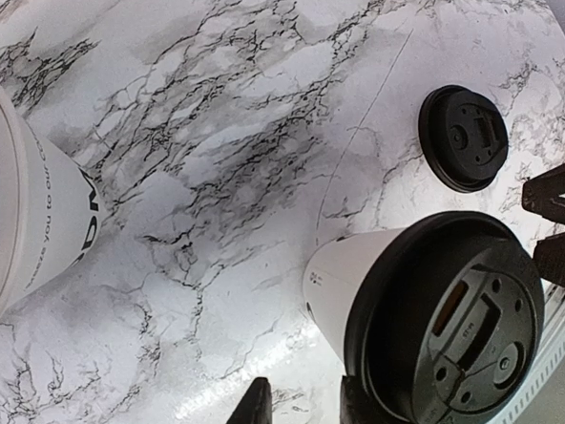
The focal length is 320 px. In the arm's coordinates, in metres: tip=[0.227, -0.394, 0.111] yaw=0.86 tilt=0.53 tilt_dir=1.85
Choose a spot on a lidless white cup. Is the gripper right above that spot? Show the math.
Lidless white cup: pixel (47, 208)
Where the gripper would land: (255, 311)
Offset right in the image: about -0.081 m
Offset up in the image: about 0.059 m
Image right, in the arm's axes = (cos(yaw), sin(yaw)) = (cos(0.86), sin(0.86)) = (0.652, 0.758)
Image up, in the arm's axes = (-sin(yaw), cos(yaw)) = (-0.758, 0.652)
Move = offset right * image right + offset up * image up = -0.081 * (0.652, 0.758) + 0.059 * (-0.758, 0.652) = (-0.098, -0.023) m
New position = tip + move = (0.227, -0.394) + (-0.098, -0.023) = (0.129, -0.417) m
Length of the move = sqrt((-0.098)^2 + (-0.023)^2) = 0.101 m
Lined up (within 0.02 m)? 0.101 >= 0.02, so no
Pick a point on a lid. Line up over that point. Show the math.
Lid: pixel (461, 125)
Where the gripper would land: (255, 311)
Offset right in the image: about 0.152 m
Offset up in the image: about 0.124 m
Image right, in the arm's axes = (cos(yaw), sin(yaw)) = (cos(0.86), sin(0.86)) = (0.652, 0.758)
Image up, in the arm's axes = (-sin(yaw), cos(yaw)) = (-0.758, 0.652)
Move = offset right * image right + offset up * image up = 0.152 * (0.652, 0.758) + 0.124 * (-0.758, 0.652) = (0.005, 0.196) m
New position = tip + move = (0.227, -0.394) + (0.005, 0.196) = (0.232, -0.198) m
Length of the move = sqrt(0.005^2 + 0.196^2) = 0.196 m
Lined up before moving (within 0.02 m)? 0.196 >= 0.02, so no
